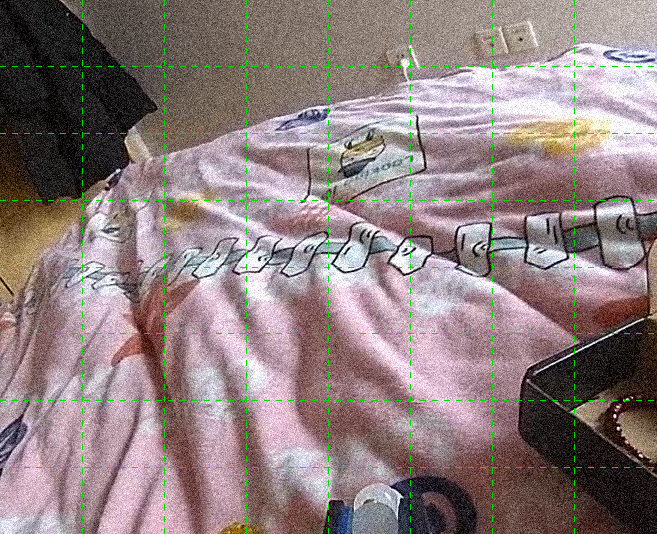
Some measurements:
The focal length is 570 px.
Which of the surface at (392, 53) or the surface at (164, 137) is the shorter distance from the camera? the surface at (392, 53)
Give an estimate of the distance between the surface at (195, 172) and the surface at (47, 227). 46 inches
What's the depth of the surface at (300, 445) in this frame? 14 inches
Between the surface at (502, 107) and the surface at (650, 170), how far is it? 11 inches
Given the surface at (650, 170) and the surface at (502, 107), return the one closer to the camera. the surface at (650, 170)
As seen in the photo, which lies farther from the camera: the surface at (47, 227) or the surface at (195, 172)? the surface at (47, 227)
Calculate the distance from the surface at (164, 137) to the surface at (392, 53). 41 inches
